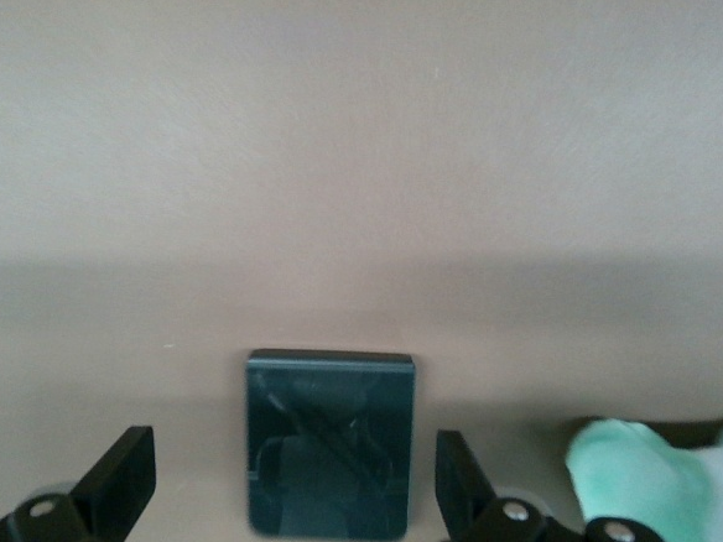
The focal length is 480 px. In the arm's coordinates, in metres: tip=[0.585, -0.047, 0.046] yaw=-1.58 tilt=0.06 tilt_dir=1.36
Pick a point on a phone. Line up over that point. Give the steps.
Phone: pixel (328, 443)
Going straight down, the gripper lands at: (311, 393)
Error right in the picture ≈ 0.007 m
Error up in the picture ≈ -0.024 m
Picture right, in the arm's axes = (cos(yaw), sin(yaw)) = (cos(-1.58), sin(-1.58)) = (-0.009, -1.000)
Picture up, in the arm's axes = (-sin(yaw), cos(yaw)) = (1.000, -0.009)
Move = error right × picture right + error up × picture up = 0.007 × (-0.009, -1.000) + (-0.024) × (1.000, -0.009) = (-0.024, -0.007) m
Goal = tip + move = (0.585, -0.047) + (-0.024, -0.007) = (0.561, -0.054) m
Distance to move = √((-0.024)² + (-0.007)²) = 0.025 m
Lined up before moving (within 0.02 m)? 0.025 ≥ 0.02, so no
